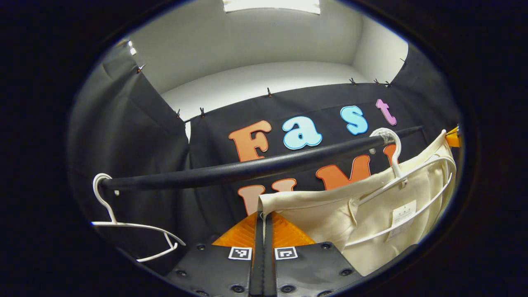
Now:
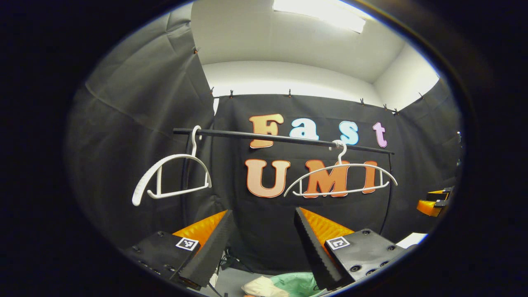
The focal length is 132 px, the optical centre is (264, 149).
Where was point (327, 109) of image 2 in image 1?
[319, 98]
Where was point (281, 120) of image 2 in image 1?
[268, 127]
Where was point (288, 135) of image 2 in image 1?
[282, 143]
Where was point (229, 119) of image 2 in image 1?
[207, 142]
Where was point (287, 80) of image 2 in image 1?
[264, 81]
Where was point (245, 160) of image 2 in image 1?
[237, 189]
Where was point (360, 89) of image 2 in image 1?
[343, 72]
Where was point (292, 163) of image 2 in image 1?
[298, 179]
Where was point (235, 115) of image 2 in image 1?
[212, 136]
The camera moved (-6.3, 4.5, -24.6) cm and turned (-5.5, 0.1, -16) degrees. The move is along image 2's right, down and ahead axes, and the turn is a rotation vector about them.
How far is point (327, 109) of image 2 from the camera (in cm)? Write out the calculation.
Match in image 1: (319, 98)
Lens distortion: too large to triangulate
Depth by eye ~ 110.1 cm
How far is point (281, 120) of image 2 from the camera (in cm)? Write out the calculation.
Match in image 1: (268, 127)
Lens distortion: small
With the camera's turn undone = (268, 127) rotated by (5.5, -0.1, 16) degrees = (276, 116)
Parallax in x = 276 - 281 = -5 px, too small to triangulate
Depth by eye ~ 105.9 cm
